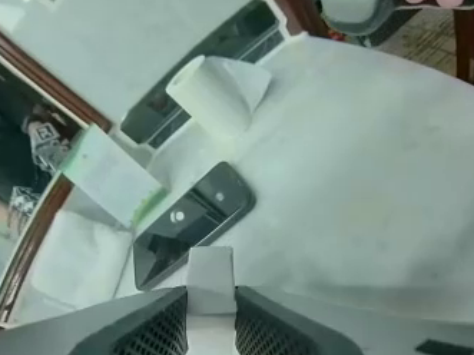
Input: From this photo, how wide is the soap bar @ (211, 268)? Answer in a sentence.
Output: I'd put it at 2.6 centimetres.
